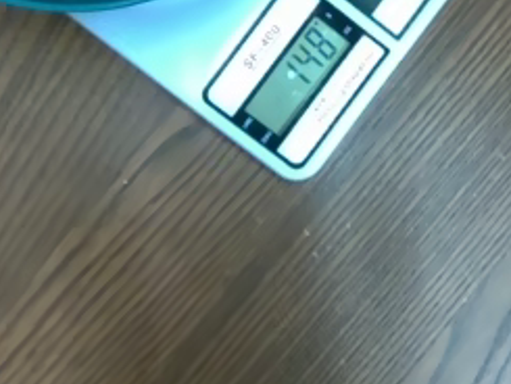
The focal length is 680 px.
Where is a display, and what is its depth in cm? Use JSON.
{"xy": [318, 51], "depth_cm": 30.1}
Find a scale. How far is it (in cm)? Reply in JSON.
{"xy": [276, 46], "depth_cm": 29.9}
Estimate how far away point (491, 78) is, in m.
0.319
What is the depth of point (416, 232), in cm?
31.6
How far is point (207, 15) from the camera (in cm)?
29.7
